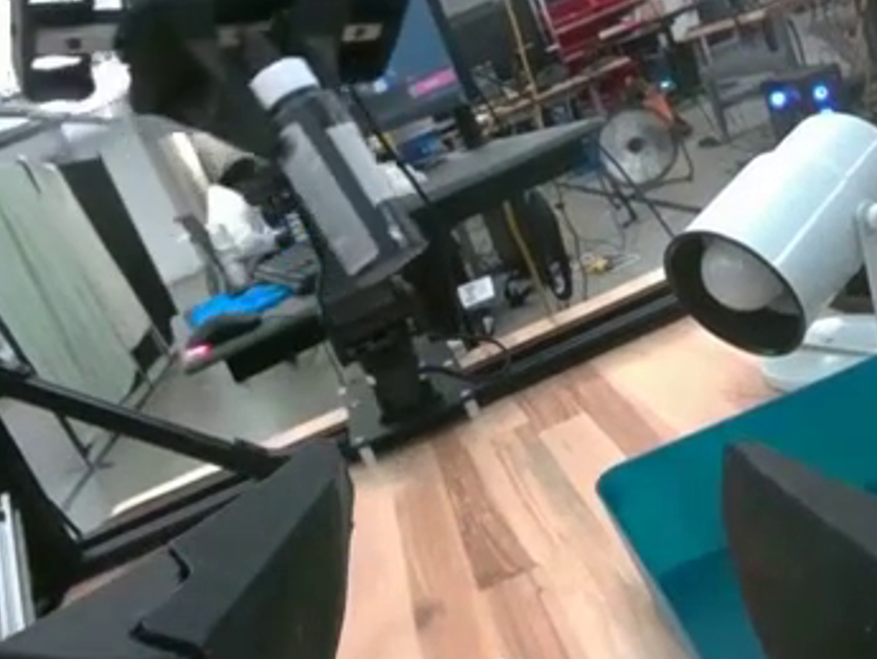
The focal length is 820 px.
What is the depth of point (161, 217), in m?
4.37
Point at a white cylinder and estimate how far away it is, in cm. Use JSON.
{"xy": [766, 258], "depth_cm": 50.6}
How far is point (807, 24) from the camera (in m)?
4.60
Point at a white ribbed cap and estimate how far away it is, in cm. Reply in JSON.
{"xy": [285, 75], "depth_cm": 34.4}
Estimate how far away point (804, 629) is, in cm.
8.5
